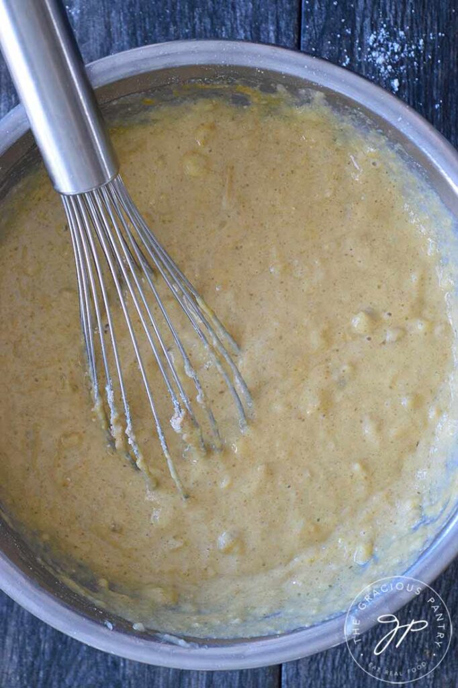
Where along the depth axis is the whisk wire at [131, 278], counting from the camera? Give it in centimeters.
approx. 45.4 centimetres
